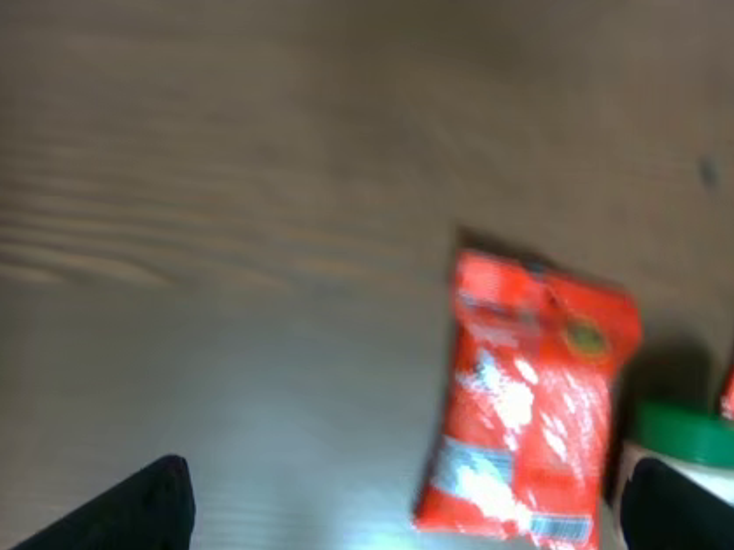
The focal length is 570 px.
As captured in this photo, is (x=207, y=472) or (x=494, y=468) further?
(x=207, y=472)

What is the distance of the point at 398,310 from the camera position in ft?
1.120

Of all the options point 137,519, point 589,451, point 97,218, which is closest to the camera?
point 137,519

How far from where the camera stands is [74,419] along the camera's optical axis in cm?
33.9

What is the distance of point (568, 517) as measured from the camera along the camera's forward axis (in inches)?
12.38

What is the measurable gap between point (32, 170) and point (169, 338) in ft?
0.403

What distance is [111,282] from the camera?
1.110ft

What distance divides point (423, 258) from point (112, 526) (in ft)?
0.914

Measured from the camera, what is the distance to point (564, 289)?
32.9cm

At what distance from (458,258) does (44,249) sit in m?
0.240

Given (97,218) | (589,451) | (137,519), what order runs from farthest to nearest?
1. (97,218)
2. (589,451)
3. (137,519)

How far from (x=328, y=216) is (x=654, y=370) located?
22.4cm

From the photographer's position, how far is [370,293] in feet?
1.119

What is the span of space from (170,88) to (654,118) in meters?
0.292

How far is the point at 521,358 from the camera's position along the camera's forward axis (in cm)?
30.9

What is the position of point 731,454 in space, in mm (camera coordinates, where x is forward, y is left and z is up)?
(284, -193, -95)

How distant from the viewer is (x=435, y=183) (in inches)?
13.43

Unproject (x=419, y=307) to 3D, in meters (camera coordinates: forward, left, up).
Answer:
(0.342, -0.032, -0.020)

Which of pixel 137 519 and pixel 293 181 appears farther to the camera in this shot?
pixel 293 181

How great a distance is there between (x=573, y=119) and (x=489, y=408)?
0.182 meters

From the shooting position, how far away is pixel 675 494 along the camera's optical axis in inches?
2.91

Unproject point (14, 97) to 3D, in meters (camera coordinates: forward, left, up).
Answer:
(0.336, 0.199, 0.101)
